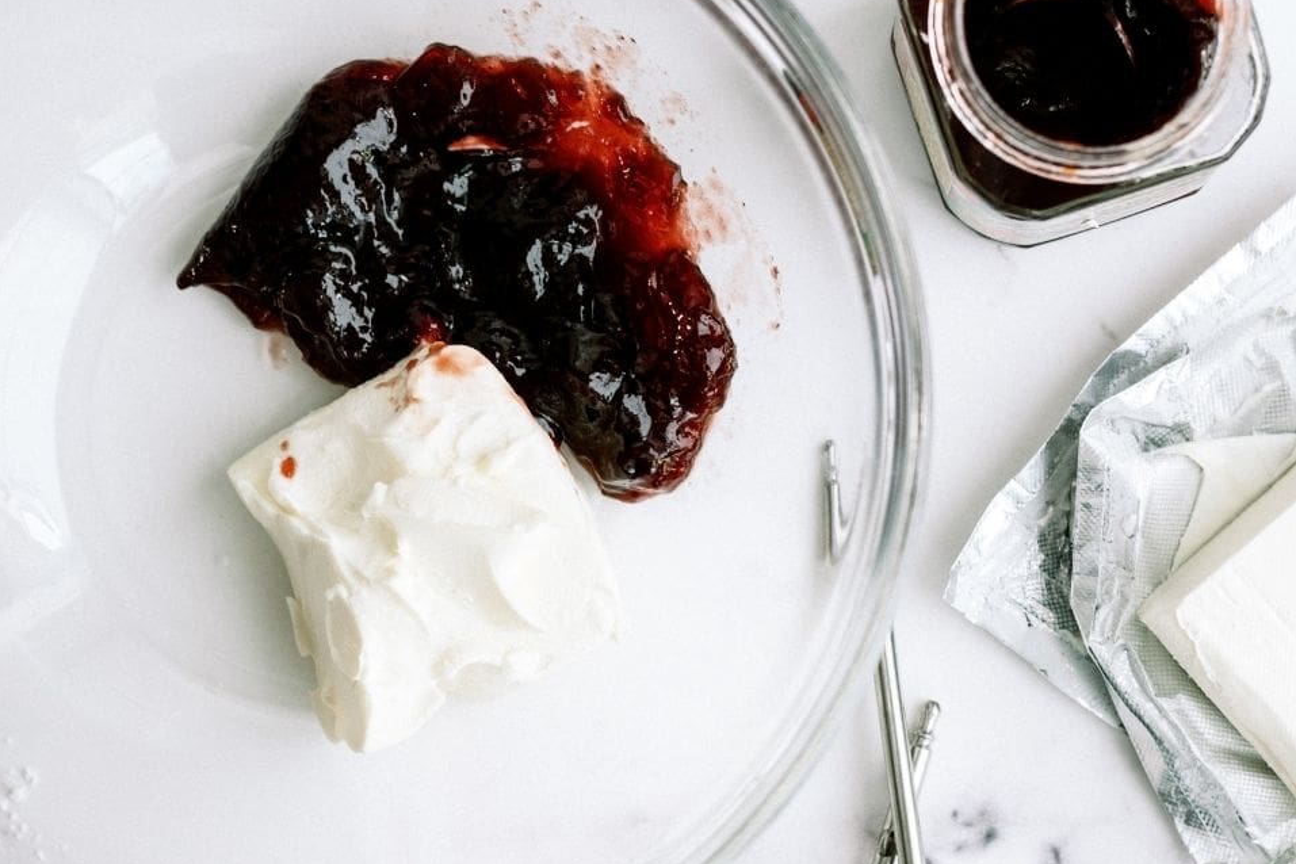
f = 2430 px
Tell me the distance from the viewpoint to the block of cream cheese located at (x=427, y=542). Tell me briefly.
Roughly 44.6 centimeters from the viewpoint.
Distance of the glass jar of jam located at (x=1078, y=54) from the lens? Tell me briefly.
About 44.1 centimeters.
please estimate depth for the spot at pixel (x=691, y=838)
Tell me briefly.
Estimated at 47.7 centimeters.
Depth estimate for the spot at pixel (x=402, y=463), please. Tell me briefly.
Estimated at 44.1 centimeters.
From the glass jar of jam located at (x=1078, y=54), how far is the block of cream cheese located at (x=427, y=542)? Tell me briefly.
Roughly 14.8 centimeters in a straight line.
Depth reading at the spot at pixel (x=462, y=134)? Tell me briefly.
About 45.2 centimeters.
